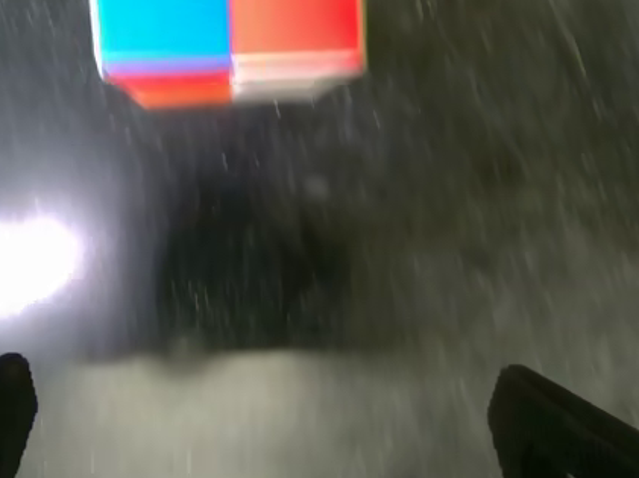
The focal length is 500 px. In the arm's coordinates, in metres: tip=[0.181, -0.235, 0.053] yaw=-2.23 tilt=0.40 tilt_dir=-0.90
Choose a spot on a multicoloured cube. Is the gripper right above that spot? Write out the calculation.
Multicoloured cube: pixel (225, 15)
Where the gripper would land: (250, 303)
Gap right in the image ~ -0.009 m
Gap up in the image ~ 0.067 m
Image right, in the arm's axes = (cos(yaw), sin(yaw)) = (cos(-2.23), sin(-2.23)) = (-0.612, -0.790)
Image up, in the arm's axes = (-sin(yaw), cos(yaw)) = (0.790, -0.612)
Move = gap right * image right + gap up * image up = -0.009 * (-0.612, -0.790) + 0.067 * (0.790, -0.612) = (0.058, -0.034) m
Goal = tip + move = (0.181, -0.235) + (0.058, -0.034) = (0.239, -0.269) m
Length of the move = sqrt(0.058**2 + (-0.034)**2) = 0.067 m
Lined up (within 0.02 m)? 0.067 >= 0.02, so no
